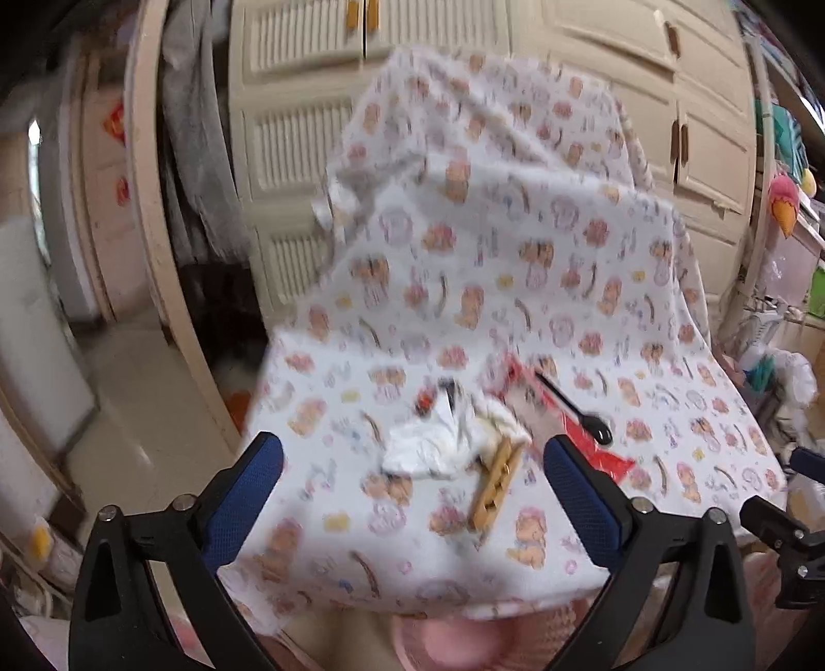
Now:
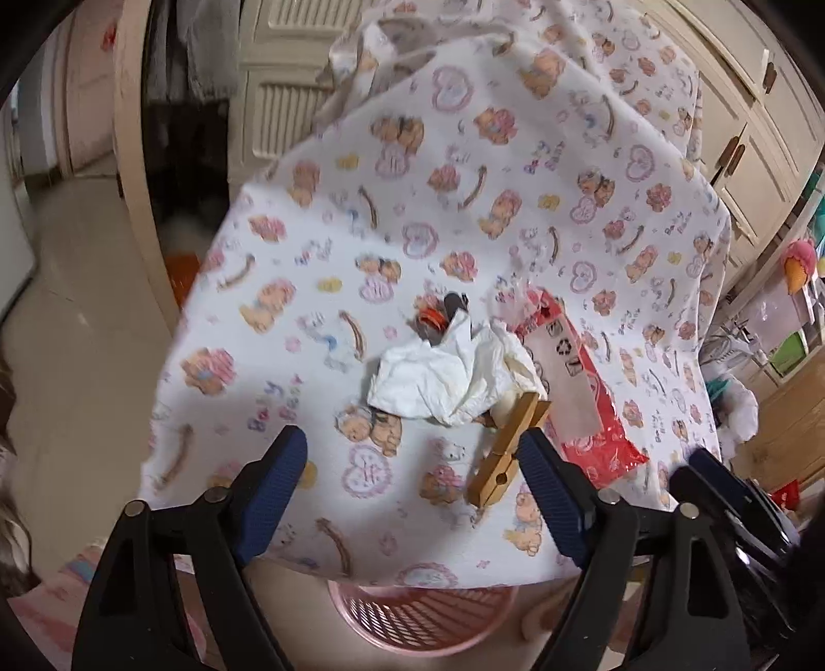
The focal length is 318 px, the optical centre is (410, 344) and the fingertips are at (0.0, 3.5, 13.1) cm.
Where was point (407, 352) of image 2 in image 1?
[405, 429]
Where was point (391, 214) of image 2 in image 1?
[388, 334]
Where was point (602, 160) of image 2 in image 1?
[531, 228]
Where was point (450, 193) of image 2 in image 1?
[425, 306]
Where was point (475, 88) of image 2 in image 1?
[412, 217]
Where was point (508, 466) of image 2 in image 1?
[494, 494]
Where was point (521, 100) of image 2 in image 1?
[449, 211]
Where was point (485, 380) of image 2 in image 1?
[465, 436]
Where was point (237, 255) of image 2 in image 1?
[281, 385]
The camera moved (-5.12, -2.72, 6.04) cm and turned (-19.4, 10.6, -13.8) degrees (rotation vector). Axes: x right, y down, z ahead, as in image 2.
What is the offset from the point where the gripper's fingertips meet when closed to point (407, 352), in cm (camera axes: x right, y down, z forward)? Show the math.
In image 1: (405, 429)
Lens distortion: small
Corrected for the turn = (405, 429) rotated by (19.4, -10.6, 13.8) degrees = (339, 310)
Parallax in x = 339 - 407 = -68 px
Pixels from centre = 339 - 410 = -71 px
Depth = (focal length * move right - pixels from centre * move ahead) / parallax = (318 * (-5.12) - (-71) * 6.04) / (-68) = (-1628.16 - (-428.84)) / (-68) = -1199.32 / (-68) = 17.6 cm
Right of the camera = (x - centre x) * depth / focal length = (407 - 410) * 17.6 / 318 = -0.2 cm
Down from the camera = (y - centre y) * depth / focal length = (352 - 344) * 17.6 / 318 = 0.4 cm
Offset = (right, down, depth) - fingertips = (-0.2, 0.4, 17.6) - (0.0, 3.5, 13.1) = (-0.2, -3.1, 4.5) cm
If I closed now, would that point be between the fingertips? no
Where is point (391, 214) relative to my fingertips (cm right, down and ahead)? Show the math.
In image 1: (388, 334)
Lens distortion: small
Corrected for the turn = (388, 334) rotated by (19.4, -10.6, 13.8) degrees = (341, 206)
Parallax in x = 341 - 391 = -50 px
Pixels from centre = 341 - 410 = -69 px
Depth = (focal length * move right - pixels from centre * move ahead) / parallax = (318 * (-5.12) - (-69) * 6.04) / (-50) = (-1628.16 - (-416.76)) / (-50) = -1211.4 / (-50) = 24.2 cm
Right of the camera ~ -1.5 cm
Down from the camera ~ -10.5 cm
Offset = (right, down, depth) - fingertips = (-1.5, -10.5, 24.2) - (0.0, 3.5, 13.1) = (-1.5, -14.0, 11.1) cm
If I closed now, would that point be between the fingertips? no
